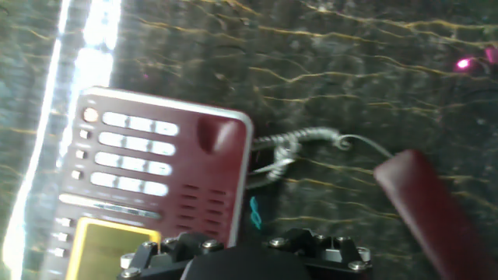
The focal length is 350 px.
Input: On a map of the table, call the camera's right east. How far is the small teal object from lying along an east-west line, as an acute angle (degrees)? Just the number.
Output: 76
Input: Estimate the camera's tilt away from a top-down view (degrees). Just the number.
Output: 5
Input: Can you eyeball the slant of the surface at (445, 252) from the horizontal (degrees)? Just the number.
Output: 3
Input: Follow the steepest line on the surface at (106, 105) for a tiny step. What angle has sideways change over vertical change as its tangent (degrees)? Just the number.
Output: 83
